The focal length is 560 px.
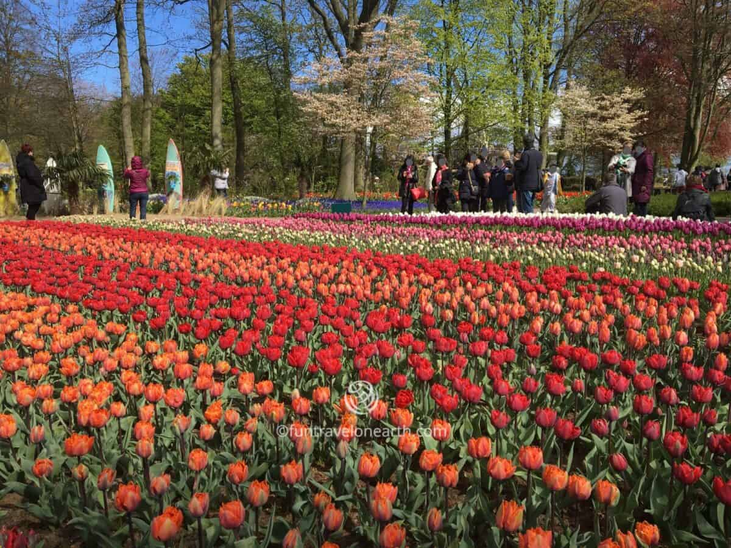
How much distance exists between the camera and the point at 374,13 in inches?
851

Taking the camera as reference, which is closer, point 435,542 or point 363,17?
point 435,542

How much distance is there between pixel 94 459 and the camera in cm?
225

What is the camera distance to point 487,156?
15.6m

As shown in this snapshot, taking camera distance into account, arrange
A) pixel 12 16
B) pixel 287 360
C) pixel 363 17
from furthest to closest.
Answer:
pixel 12 16, pixel 363 17, pixel 287 360

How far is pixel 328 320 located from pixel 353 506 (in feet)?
4.67

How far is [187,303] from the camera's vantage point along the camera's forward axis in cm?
399

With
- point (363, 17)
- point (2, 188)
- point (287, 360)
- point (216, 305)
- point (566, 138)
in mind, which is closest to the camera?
point (287, 360)

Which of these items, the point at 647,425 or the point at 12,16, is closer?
the point at 647,425

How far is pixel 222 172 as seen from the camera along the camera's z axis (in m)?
19.4

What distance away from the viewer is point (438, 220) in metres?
10.5

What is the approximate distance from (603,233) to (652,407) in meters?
7.04

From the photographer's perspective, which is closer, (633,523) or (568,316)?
(633,523)

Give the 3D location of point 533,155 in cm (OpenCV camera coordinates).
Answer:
(332, -234, 1109)

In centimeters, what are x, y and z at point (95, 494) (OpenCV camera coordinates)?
(-97, 79, 201)

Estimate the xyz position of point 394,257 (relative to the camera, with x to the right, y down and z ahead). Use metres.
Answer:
(0.30, -0.17, 5.77)

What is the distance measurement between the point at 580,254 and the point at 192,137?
4594 centimetres

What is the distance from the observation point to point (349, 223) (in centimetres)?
1179

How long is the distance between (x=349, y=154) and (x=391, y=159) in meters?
13.8

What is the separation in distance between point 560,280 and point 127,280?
3529mm

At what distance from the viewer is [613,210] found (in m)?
10.2

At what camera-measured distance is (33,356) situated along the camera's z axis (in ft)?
10.6

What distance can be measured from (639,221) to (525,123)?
2034 cm
